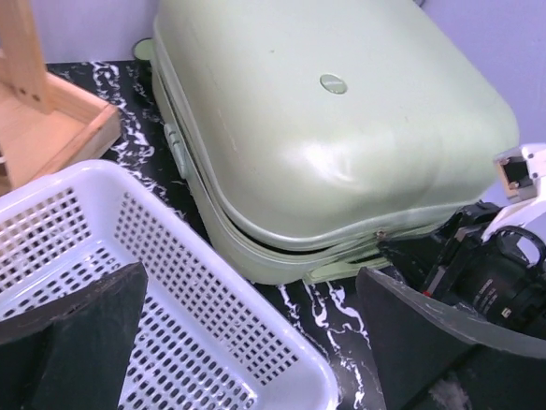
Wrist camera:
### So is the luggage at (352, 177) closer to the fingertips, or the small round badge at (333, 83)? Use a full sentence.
Measured against the luggage at (352, 177) and the small round badge at (333, 83), the gripper tips sit closer to the luggage.

